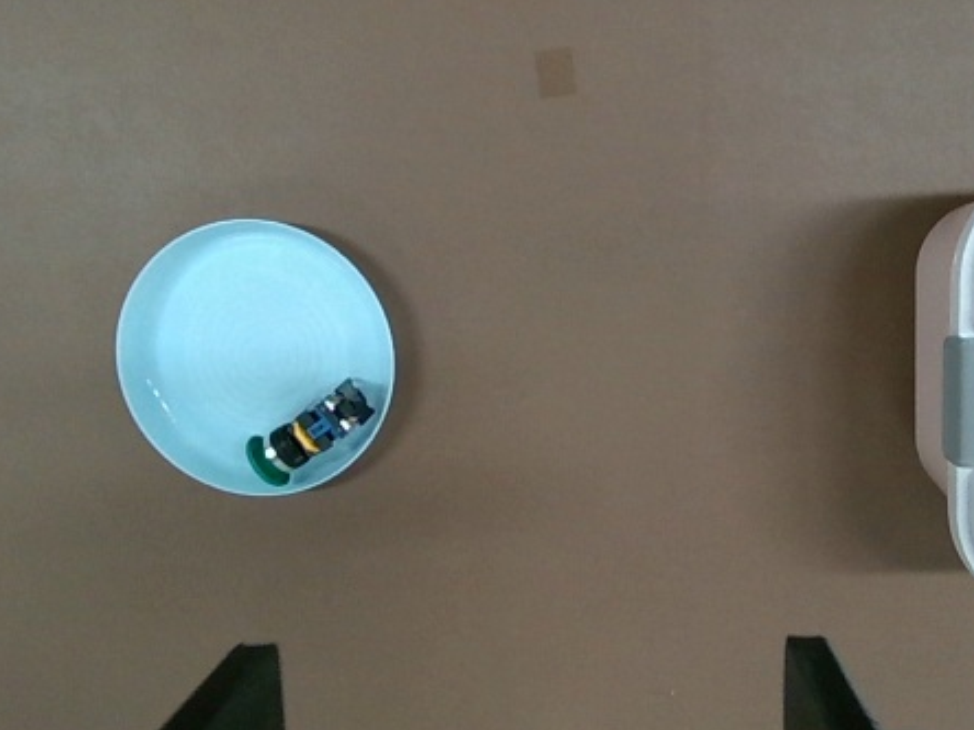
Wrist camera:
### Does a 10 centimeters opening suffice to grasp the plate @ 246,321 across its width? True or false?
false

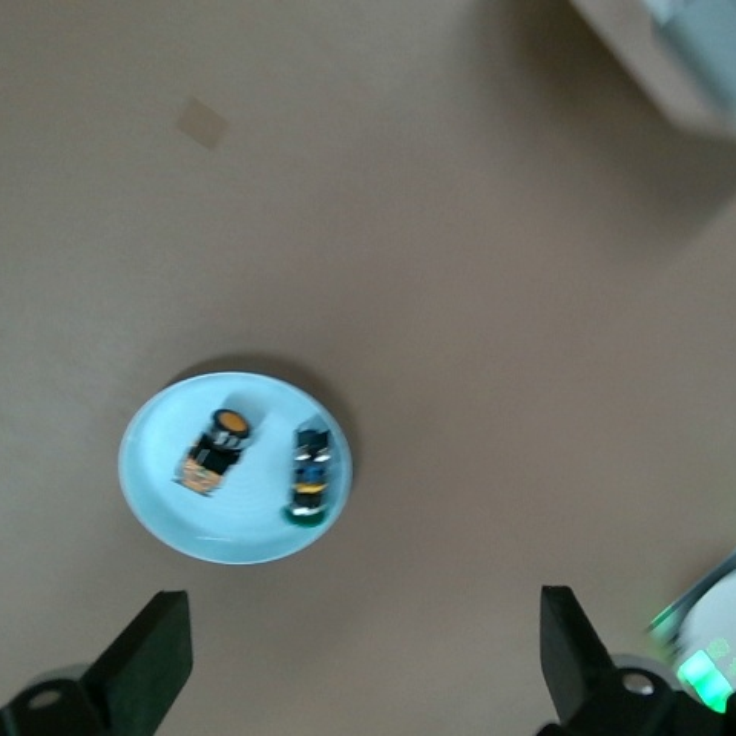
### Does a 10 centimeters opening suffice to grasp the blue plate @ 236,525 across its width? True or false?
false

